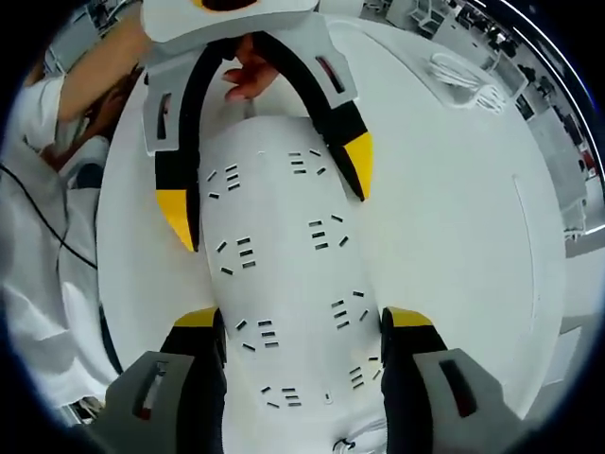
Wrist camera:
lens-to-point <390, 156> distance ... 15.8 cm
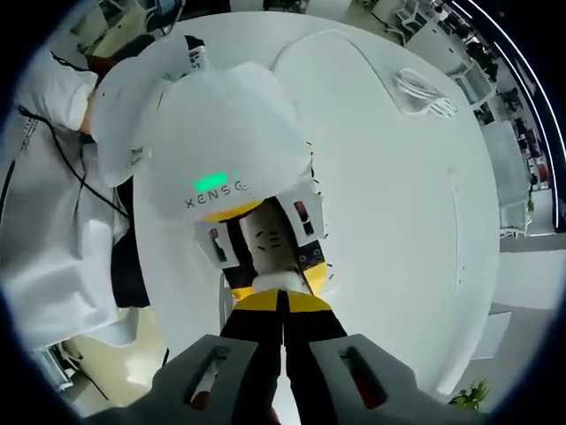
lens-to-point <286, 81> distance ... 23.3 cm
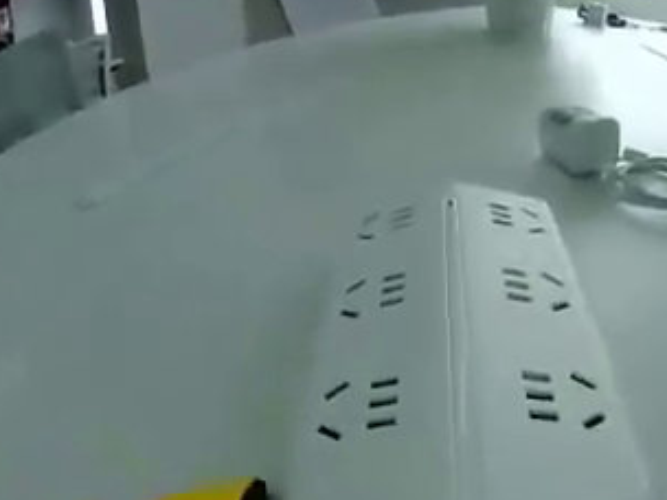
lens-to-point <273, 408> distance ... 15.7 cm
